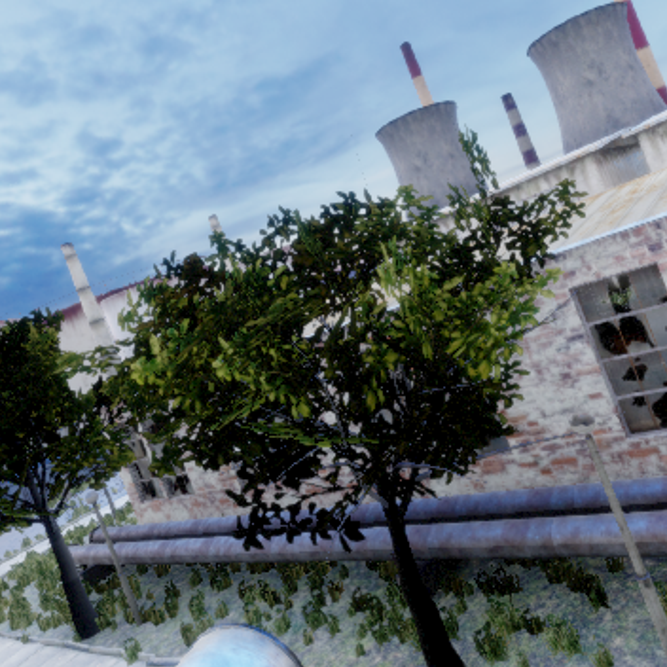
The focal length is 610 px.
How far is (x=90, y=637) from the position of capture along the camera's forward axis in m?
17.2

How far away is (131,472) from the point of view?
2475 cm

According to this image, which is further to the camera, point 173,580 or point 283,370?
point 173,580

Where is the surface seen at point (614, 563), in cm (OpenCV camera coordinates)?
(458, 366, 977)

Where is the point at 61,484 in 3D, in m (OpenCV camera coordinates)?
(-6.17, 3.36, 15.59)

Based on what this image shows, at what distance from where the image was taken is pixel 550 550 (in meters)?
9.40

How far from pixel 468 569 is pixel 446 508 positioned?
1.19m

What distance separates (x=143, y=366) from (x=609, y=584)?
25.4ft

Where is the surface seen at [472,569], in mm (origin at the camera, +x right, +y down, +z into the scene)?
(2728, 4407, 11891)

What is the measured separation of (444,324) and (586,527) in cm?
443

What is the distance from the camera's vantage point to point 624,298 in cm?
2939

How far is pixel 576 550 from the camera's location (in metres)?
9.10

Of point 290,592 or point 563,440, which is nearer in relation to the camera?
point 563,440

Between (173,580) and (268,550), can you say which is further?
(173,580)

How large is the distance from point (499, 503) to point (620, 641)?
3109 mm

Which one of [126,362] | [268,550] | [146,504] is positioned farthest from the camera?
[146,504]

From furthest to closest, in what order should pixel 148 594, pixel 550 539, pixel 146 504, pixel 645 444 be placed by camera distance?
pixel 146 504 → pixel 148 594 → pixel 645 444 → pixel 550 539

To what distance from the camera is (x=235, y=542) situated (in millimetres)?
15230

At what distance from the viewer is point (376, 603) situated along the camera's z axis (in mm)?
11950

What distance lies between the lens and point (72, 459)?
636 inches

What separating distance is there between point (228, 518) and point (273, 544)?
347 cm

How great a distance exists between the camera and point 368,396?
705 centimetres

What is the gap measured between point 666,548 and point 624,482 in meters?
1.56
